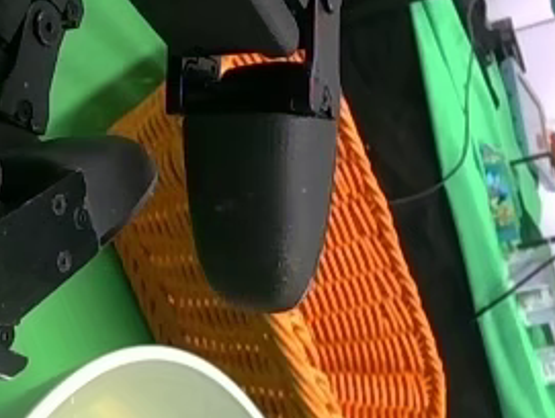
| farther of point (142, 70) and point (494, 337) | Point (494, 337). |
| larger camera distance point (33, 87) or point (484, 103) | Point (484, 103). |
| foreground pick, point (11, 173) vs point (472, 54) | Point (11, 173). |
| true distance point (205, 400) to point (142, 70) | 23.3 centimetres. |
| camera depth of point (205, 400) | 24.8 centimetres. |
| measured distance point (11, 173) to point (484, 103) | 104.1 centimetres. |
